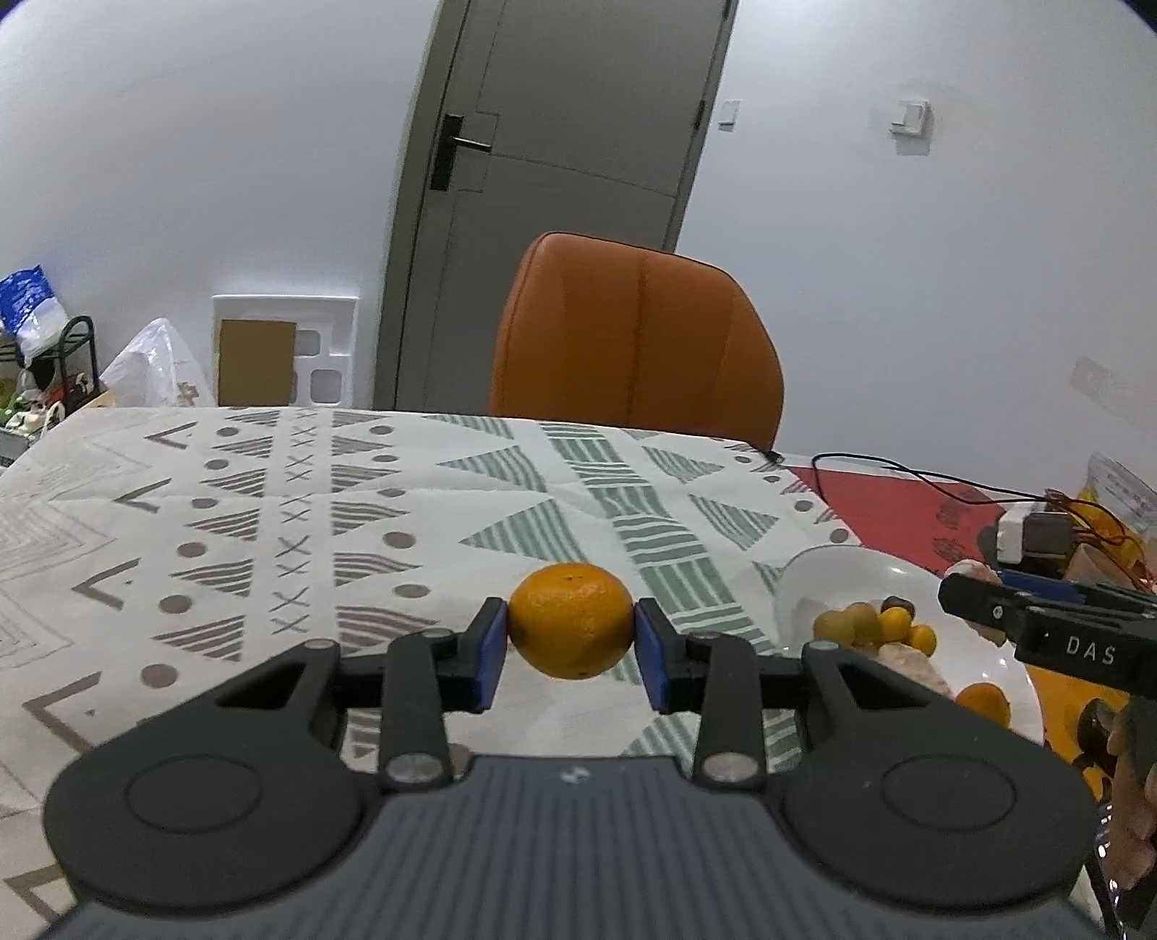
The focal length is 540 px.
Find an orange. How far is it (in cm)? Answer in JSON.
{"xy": [572, 614], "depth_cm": 13.7}
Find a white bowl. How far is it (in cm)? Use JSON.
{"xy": [821, 579], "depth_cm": 31.0}
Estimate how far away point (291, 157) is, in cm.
113.8
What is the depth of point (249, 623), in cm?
21.1
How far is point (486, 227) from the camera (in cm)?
142.6
